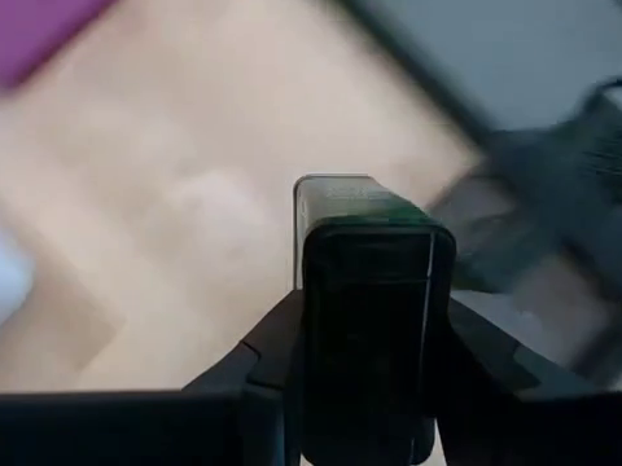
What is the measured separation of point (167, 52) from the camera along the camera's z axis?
1.130 ft

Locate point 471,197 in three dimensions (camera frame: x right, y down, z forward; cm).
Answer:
(13.0, -2.9, 33.7)

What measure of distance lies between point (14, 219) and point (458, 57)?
37.2 centimetres

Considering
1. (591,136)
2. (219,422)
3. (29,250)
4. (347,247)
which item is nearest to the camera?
(219,422)

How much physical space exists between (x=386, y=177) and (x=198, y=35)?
0.192m

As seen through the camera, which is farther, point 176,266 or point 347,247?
point 176,266

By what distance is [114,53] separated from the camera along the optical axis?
0.343 metres

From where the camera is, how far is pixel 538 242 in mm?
255

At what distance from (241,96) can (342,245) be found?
0.291 metres

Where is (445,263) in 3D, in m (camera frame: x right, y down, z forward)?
(0.027, 0.006, 0.084)

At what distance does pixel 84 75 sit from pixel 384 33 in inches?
9.54

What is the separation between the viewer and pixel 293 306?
3.72 inches

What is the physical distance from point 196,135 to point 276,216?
0.092m

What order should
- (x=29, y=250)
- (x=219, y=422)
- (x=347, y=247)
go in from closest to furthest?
(x=219, y=422) < (x=347, y=247) < (x=29, y=250)

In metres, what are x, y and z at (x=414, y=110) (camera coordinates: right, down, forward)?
(0.086, -0.101, 0.347)

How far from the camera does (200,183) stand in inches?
13.28

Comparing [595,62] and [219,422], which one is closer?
[219,422]

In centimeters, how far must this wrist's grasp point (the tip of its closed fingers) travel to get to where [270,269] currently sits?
23.0

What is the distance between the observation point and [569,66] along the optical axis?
1.120 feet

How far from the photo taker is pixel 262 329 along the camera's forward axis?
82 mm

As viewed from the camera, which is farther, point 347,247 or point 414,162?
point 414,162

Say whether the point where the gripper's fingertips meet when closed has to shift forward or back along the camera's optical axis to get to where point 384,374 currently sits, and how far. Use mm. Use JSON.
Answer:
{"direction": "back", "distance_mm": 21}

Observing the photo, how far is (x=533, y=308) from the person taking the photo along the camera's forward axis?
0.329 metres

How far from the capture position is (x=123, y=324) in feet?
1.073

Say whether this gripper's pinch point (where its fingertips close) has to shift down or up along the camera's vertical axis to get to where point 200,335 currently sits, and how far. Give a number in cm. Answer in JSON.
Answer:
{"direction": "down", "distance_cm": 6.0}

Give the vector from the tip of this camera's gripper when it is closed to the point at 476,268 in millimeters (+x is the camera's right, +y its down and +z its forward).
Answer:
(87, 3, 147)

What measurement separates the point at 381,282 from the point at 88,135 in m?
0.328
